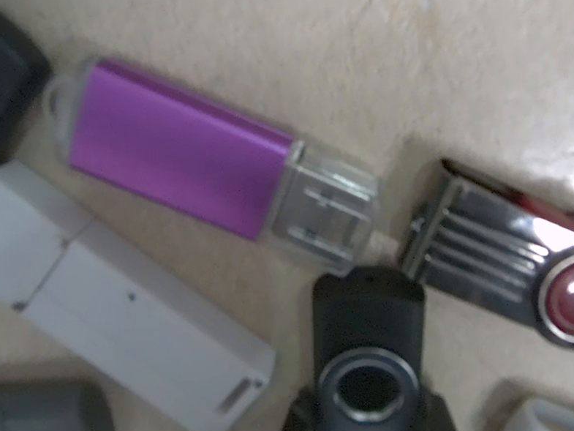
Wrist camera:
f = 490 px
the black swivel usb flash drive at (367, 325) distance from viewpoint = 7.9 centimeters
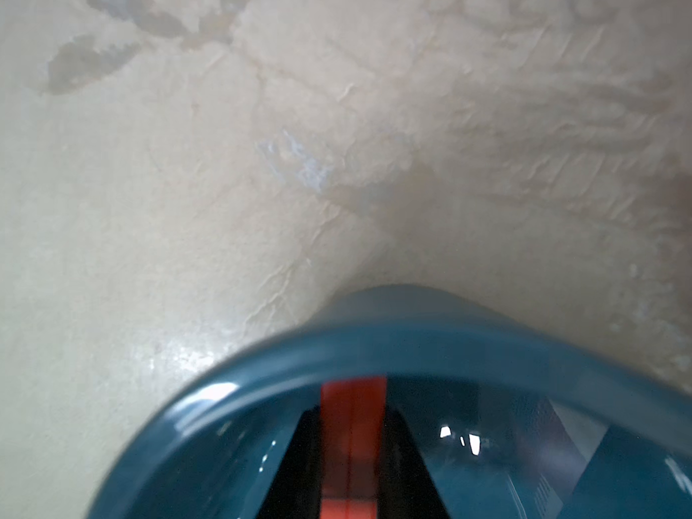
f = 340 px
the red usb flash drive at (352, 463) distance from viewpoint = 9.3 centimeters
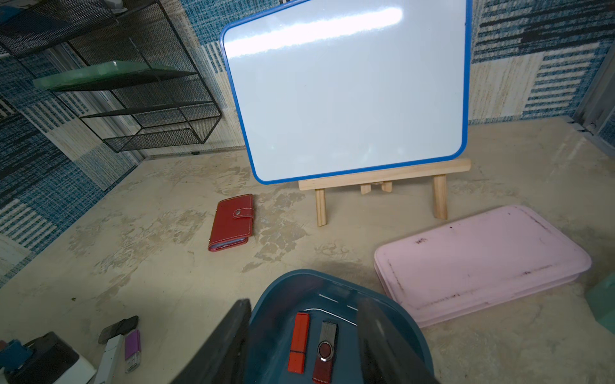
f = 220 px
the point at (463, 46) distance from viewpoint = 24.3 centimeters
